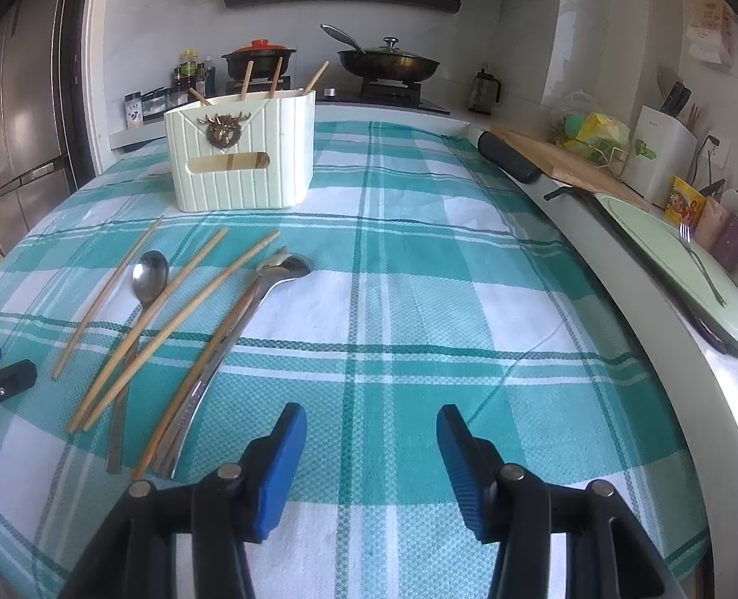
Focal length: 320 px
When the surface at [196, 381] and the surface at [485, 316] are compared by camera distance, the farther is the surface at [485, 316].
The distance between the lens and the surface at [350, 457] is 14.0 cm.
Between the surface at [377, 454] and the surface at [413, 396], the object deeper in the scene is the surface at [413, 396].
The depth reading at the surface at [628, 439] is 14.6 cm.
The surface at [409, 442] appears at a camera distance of 14.8 cm.
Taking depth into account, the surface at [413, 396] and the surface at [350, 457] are 5.0 cm apart.
